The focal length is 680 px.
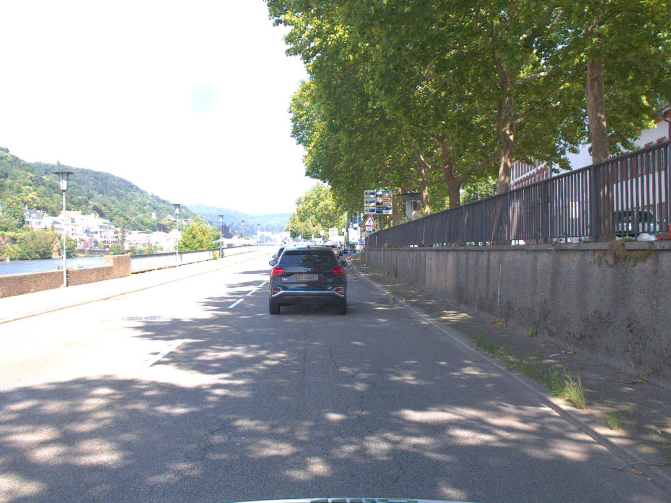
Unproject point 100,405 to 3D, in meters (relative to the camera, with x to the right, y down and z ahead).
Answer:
(-2.25, 1.41, 6.47)

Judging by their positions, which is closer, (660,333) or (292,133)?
(660,333)

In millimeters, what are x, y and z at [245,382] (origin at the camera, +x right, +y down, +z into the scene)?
(-1012, 1402, 7601)

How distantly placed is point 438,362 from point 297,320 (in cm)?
553

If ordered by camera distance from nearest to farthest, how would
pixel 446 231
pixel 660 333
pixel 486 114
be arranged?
pixel 660 333, pixel 446 231, pixel 486 114

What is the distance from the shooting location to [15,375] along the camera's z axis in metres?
8.28

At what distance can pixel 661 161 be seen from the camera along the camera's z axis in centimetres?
738

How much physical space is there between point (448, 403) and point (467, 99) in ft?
63.1

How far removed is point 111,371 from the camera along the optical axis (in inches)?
325

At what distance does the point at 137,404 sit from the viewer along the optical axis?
21.6ft

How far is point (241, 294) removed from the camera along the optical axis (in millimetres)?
21864

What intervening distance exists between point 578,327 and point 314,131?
127ft

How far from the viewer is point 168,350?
9.94 meters

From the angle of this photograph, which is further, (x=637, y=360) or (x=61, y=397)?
(x=637, y=360)

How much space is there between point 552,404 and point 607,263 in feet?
8.32

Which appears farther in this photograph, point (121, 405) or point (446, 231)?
point (446, 231)

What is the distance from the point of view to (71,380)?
7733mm

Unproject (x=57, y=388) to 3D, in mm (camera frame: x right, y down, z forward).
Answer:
(-3017, 1422, 7322)

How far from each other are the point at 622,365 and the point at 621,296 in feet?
2.49

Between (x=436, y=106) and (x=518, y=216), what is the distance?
12.1m

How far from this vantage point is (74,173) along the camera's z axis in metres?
25.6

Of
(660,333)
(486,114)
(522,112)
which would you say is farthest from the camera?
(522,112)

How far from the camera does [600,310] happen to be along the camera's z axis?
8.61m
